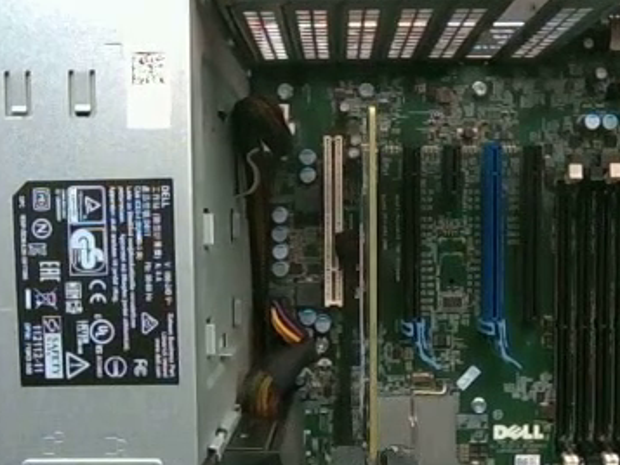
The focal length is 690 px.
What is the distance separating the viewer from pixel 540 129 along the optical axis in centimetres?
35.1

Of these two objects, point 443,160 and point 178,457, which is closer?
point 178,457

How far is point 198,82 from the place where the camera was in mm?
225

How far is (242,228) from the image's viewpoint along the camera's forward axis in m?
0.328

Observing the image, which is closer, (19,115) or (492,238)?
(19,115)

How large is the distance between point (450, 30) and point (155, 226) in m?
0.157

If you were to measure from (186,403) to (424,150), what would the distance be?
0.194 metres

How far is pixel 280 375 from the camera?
11.46 inches

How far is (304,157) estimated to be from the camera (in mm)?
349

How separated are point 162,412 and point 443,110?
21.6cm

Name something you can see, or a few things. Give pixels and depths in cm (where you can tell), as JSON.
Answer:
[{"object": "power supply", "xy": [96, 280], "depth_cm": 21.4}, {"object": "ram", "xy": [370, 288]}]

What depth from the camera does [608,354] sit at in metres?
0.348

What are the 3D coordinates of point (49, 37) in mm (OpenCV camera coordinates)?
(-79, -60, 212)

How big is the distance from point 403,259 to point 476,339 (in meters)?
0.057

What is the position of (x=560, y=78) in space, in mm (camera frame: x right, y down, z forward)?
(130, -80, 350)

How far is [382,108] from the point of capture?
0.354m

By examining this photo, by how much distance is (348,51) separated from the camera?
0.325 m
